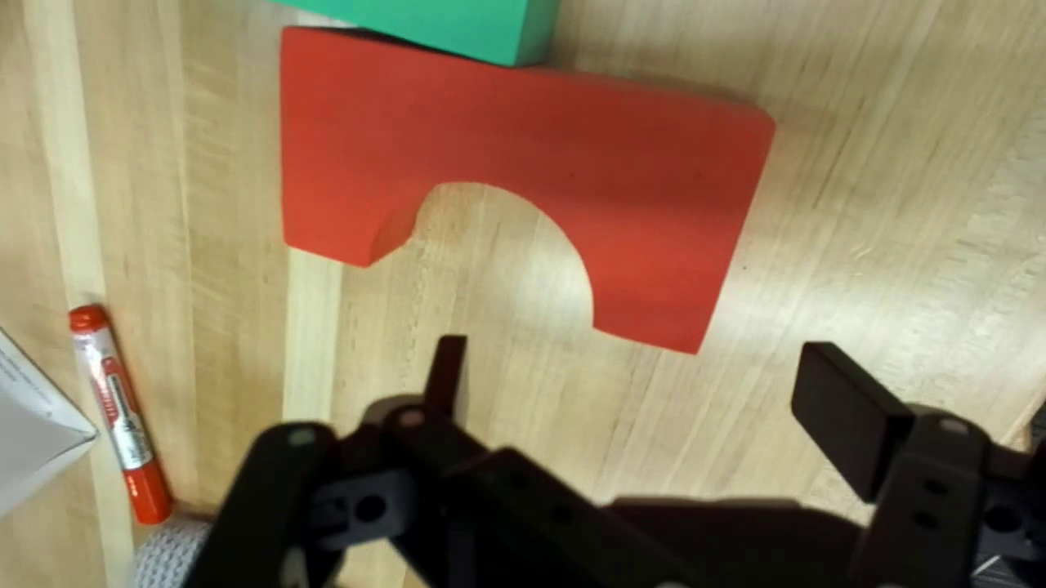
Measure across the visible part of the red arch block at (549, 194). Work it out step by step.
Physical size ≈ 14.8 cm
Endpoints: (283, 138), (739, 234)
Size in the image = √((739 − 283)² + (234 − 138)²) = 466 px
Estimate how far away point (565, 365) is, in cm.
24.6
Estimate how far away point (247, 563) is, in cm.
7.8
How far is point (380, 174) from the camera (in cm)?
19.5
